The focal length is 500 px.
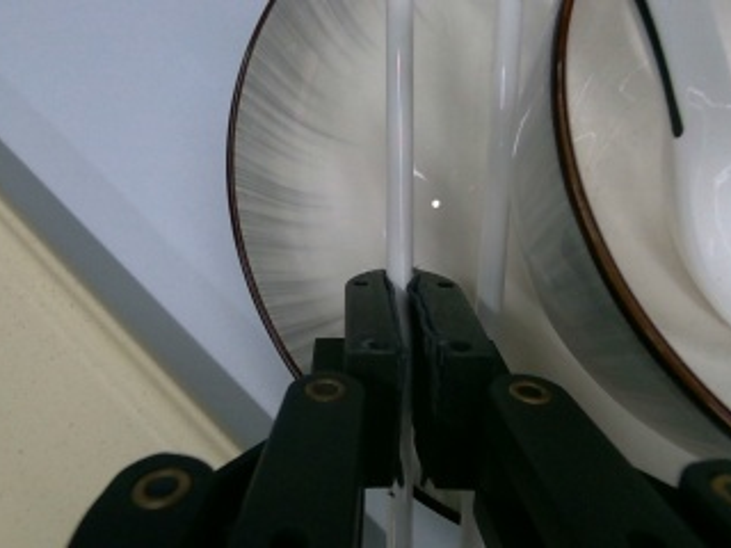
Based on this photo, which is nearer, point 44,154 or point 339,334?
point 339,334

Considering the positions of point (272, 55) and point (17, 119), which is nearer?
point (272, 55)

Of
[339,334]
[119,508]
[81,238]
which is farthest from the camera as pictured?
[81,238]

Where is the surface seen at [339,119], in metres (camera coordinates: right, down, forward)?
(-0.007, -0.042, 0.135)

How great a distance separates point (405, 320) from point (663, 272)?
0.085 meters

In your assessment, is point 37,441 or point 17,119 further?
point 17,119

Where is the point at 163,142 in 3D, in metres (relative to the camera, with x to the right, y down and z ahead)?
(-0.059, -0.038, 0.142)

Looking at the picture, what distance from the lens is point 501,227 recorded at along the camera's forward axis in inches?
4.26

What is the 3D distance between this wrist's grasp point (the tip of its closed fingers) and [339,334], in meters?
0.012

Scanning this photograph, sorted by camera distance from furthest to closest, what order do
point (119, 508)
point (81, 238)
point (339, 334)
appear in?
point (81, 238), point (339, 334), point (119, 508)

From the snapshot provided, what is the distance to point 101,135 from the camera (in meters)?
0.142

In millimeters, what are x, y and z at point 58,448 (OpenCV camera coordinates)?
(-78, 44, 121)

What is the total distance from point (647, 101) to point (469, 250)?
7.0 centimetres

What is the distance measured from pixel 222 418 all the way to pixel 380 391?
0.067 meters

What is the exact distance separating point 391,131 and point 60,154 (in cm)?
9.9

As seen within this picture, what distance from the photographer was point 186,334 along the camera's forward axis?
0.430 ft

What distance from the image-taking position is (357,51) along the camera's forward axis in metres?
0.137

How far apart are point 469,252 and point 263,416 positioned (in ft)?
0.227

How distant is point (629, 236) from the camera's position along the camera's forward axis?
0.454ft

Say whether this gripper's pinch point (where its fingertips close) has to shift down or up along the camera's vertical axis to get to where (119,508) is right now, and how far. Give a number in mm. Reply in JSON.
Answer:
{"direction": "down", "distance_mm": 16}

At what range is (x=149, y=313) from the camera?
13.2 cm

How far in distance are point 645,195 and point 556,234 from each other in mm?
85

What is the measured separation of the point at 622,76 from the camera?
14.5 centimetres

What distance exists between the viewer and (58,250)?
13.3 cm

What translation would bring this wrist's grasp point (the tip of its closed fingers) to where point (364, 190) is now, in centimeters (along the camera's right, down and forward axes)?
(-0.5, -3.1, 2.2)

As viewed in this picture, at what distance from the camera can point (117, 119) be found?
0.469 feet

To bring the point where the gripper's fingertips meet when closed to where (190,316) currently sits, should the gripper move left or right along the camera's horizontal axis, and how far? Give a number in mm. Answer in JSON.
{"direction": "left", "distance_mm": 52}
